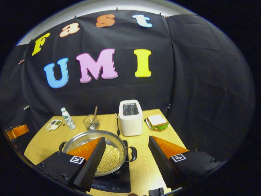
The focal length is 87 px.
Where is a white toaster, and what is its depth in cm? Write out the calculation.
Position in the image: (130, 117)
Opposite edges: (119, 118), (142, 117)
Apparent span = sqrt((142 - 119)**2 + (118 - 117)**2) = 23 px
Physical span ~ 11.7 cm
Depth = focal length * physical span / apparent span = 87 * 11.7 / 23 = 44.3 cm
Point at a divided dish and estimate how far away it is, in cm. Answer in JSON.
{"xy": [54, 124], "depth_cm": 57.8}
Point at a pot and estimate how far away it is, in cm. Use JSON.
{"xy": [87, 137], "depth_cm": 38.5}
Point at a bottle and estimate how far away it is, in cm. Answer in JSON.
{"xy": [68, 118], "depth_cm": 53.2}
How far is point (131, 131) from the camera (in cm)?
45.9
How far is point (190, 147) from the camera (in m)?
0.65
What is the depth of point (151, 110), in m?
0.74
